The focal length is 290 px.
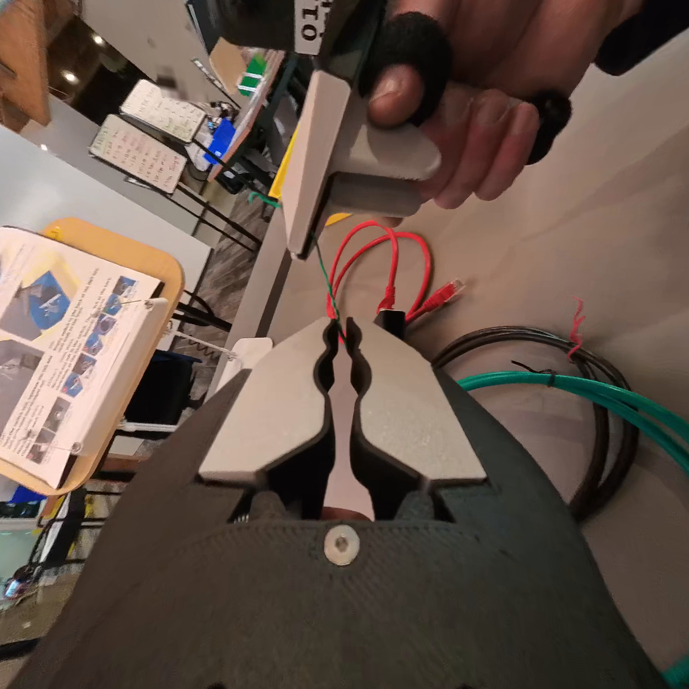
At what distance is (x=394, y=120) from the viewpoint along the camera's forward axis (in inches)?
4.64

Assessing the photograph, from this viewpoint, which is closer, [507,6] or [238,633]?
[238,633]

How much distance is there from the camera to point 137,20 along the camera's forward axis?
16.290 ft

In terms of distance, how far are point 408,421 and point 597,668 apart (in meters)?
0.047

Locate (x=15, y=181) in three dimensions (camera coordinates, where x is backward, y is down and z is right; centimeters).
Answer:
(-325.1, -183.8, -370.3)

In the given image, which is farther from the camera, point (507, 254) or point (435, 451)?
point (507, 254)

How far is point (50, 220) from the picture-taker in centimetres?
341.2

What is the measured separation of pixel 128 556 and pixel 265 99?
268.4 centimetres

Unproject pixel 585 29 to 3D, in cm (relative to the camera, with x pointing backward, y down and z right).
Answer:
(-12.9, -14.1, 10.8)

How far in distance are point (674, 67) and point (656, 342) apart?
0.207 m

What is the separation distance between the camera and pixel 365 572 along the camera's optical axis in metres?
0.046

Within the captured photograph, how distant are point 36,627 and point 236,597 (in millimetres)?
4207

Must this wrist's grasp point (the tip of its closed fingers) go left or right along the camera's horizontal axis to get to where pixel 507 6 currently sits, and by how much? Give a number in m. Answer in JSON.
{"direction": "right", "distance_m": 0.070}

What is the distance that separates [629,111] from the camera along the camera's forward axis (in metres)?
0.213

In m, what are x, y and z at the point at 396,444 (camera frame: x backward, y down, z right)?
(-0.070, 0.024, 0.013)

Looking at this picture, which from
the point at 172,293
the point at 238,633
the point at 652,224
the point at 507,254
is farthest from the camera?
the point at 172,293

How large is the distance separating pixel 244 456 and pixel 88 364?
439 millimetres

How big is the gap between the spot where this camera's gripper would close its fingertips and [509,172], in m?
0.118

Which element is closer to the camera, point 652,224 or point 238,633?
point 238,633

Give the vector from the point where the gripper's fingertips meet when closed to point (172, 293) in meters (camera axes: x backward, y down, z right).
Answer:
(-0.249, -0.058, -0.234)

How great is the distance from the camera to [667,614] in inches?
4.91

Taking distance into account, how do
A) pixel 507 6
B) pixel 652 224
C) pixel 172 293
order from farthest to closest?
pixel 172 293, pixel 652 224, pixel 507 6

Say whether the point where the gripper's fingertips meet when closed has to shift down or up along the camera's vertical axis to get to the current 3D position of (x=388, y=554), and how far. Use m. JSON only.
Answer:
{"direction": "down", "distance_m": 0.045}

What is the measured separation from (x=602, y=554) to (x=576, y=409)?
72 millimetres

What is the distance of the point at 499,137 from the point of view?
143 mm

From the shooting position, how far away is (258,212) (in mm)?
3757

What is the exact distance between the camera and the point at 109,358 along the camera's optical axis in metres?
0.369
